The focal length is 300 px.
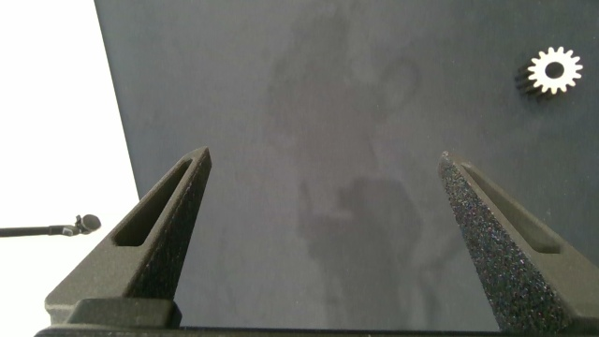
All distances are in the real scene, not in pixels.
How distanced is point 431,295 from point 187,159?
0.995ft

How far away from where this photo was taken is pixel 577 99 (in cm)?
28.7

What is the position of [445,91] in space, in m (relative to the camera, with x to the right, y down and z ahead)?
(0.150, -0.079, 0.312)

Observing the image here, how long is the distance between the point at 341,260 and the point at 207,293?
0.170 meters

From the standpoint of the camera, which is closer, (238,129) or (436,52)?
(436,52)

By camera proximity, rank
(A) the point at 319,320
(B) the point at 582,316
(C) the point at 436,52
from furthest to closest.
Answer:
1. (A) the point at 319,320
2. (C) the point at 436,52
3. (B) the point at 582,316

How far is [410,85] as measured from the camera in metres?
0.319

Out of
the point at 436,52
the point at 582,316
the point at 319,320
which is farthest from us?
the point at 319,320

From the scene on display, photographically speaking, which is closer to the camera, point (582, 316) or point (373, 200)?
point (582, 316)

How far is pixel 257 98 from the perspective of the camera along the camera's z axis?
0.354 m

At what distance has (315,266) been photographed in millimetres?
341

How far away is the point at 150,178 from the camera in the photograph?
1.254 feet

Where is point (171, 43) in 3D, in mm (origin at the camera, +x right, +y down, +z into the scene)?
(-159, -155, 376)

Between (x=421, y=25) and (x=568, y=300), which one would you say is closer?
(x=568, y=300)

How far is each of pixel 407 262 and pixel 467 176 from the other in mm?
242

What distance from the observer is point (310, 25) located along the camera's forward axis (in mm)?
341

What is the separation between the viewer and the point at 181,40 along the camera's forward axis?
373mm

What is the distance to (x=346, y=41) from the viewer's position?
333 millimetres

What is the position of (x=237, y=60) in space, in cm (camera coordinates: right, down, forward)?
(-7.3, -12.8, 35.8)

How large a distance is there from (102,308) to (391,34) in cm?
34.3

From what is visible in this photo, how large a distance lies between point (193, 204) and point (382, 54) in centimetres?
28.7

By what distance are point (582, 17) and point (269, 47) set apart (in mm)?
310

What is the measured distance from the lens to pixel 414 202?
319 millimetres
